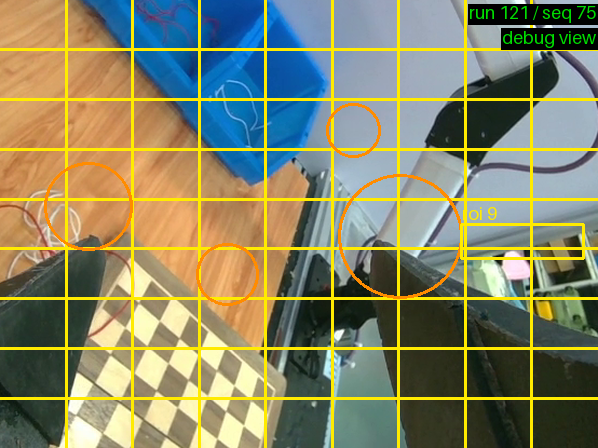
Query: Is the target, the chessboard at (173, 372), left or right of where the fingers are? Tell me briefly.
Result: left
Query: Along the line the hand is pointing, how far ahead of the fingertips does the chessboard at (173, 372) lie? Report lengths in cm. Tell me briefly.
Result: 7 centimetres in the pointing direction.
